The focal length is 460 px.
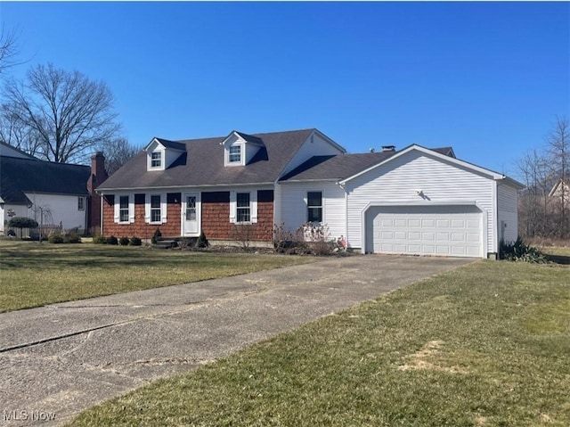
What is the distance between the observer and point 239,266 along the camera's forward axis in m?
14.5

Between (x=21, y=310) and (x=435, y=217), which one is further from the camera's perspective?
(x=435, y=217)

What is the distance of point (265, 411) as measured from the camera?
365 cm

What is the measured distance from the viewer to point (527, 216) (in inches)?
1411

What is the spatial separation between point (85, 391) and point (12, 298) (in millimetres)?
5611

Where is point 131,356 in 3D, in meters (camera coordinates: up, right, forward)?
(-1.60, -1.72, 5.19)

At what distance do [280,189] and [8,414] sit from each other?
18.9m

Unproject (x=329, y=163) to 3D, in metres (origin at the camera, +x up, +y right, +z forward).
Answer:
(2.49, 2.24, 23.06)

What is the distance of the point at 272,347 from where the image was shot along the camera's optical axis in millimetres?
5426

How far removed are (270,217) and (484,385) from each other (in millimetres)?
18043

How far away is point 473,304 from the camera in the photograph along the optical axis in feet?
26.4

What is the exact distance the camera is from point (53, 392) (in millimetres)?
4102

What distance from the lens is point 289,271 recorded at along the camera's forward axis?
1337 cm

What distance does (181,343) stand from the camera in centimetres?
568

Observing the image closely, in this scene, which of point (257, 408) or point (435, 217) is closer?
point (257, 408)

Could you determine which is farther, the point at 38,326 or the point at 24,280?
the point at 24,280

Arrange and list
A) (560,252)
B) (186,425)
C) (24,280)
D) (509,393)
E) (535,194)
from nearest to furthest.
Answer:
1. (186,425)
2. (509,393)
3. (24,280)
4. (560,252)
5. (535,194)

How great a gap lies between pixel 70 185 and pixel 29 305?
3408 cm

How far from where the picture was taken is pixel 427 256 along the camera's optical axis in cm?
1816

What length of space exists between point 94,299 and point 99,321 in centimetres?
199

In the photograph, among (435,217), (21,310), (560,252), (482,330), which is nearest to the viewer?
(482,330)

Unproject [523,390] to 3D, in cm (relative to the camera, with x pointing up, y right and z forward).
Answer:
(-156, 210, 407)

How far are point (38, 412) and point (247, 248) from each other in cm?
1788
